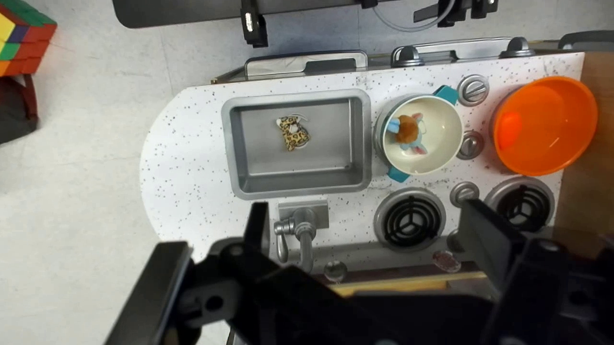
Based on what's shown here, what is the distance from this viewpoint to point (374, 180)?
649mm

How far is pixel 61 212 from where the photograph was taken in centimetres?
126.9

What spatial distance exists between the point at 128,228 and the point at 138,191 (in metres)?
0.157

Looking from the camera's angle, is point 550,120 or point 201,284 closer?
point 201,284

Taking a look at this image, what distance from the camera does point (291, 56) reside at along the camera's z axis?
716mm

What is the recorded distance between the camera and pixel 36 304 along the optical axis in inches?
55.02

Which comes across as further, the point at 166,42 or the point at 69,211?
the point at 69,211

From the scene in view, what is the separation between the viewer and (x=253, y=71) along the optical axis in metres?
0.705

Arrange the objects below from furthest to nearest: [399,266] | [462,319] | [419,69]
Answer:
[399,266] > [419,69] > [462,319]

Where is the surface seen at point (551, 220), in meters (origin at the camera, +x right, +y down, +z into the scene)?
(0.467, 0.092, 0.671)

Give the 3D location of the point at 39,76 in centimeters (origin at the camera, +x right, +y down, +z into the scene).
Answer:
(-85.2, -30.6, 112.2)

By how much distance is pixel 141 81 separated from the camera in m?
1.132

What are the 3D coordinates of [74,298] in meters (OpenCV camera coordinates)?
(-0.914, 0.500, 1.390)

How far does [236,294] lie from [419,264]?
67.4 cm

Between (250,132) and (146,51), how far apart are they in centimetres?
66.5

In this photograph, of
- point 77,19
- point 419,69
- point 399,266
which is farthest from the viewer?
point 77,19

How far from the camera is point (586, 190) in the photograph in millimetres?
593

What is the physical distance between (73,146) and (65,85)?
205 millimetres

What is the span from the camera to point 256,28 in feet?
1.462

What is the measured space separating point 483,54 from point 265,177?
0.504 m

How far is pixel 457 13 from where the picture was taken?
18.19 inches

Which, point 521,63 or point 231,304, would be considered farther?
point 521,63

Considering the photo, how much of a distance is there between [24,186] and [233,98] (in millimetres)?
1094
